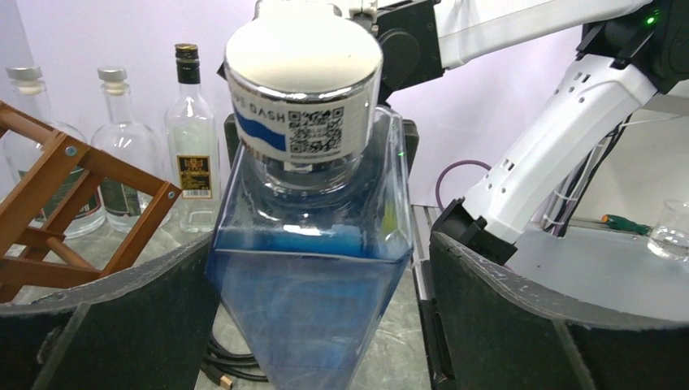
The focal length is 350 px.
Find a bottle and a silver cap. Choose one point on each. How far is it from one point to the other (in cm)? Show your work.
Bottle: at (190, 125), depth ≈ 48.7 cm
Silver cap: at (110, 73), depth ≈ 46.0 cm
Gap in the image plane ≈ 11.4 cm
Depth gap = 48.7 − 46.0 = 2.7 cm
Distance = √(gap in the image plane² + depth gap²) = √(11.4² + 2.7²) = 11.7 cm
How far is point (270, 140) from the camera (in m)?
0.074
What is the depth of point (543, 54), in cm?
57.5
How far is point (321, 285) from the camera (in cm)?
9.7
